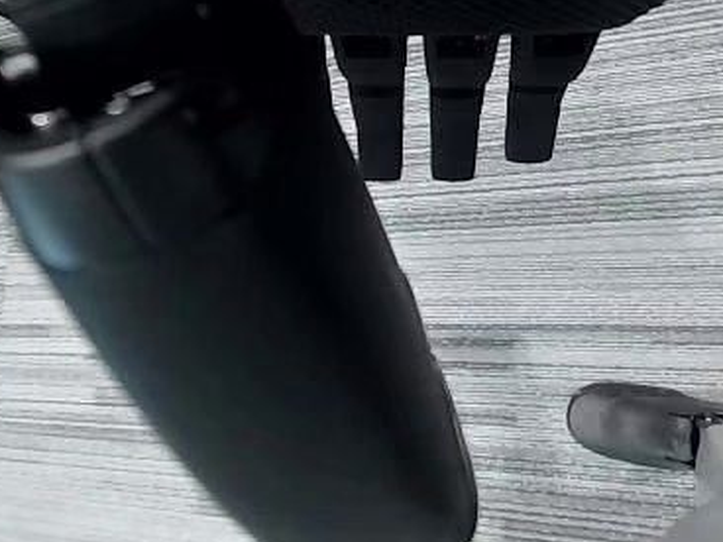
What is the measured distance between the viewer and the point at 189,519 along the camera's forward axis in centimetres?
73.6

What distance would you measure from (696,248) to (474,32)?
0.575 metres

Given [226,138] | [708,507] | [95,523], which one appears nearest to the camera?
[226,138]

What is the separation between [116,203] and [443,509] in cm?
6.2

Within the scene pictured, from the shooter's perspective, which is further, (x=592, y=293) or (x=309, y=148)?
(x=592, y=293)

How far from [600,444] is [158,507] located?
0.522m

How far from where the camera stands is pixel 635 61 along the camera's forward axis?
58.2 centimetres

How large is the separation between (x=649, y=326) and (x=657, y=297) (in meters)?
0.029

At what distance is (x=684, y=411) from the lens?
1.669 feet

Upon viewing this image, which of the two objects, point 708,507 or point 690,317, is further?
point 690,317

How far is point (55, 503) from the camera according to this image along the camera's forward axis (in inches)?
31.83

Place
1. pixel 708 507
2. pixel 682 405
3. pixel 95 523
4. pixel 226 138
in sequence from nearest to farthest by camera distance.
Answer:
pixel 226 138 < pixel 708 507 < pixel 682 405 < pixel 95 523

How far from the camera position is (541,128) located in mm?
147

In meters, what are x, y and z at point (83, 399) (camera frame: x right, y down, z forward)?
(-0.363, 0.166, 0.803)

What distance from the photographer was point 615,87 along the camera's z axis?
588mm

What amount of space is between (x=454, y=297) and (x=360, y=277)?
0.569 meters

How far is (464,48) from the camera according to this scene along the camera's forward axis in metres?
0.132

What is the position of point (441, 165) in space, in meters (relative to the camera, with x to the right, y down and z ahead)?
(0.025, -0.033, 0.184)

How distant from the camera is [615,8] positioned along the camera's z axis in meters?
0.065

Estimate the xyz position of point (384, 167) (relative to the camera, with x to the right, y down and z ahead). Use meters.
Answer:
(0.007, -0.029, 0.163)

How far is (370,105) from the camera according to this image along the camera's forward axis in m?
0.138

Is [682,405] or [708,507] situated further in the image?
[682,405]

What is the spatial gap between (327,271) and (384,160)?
0.335ft
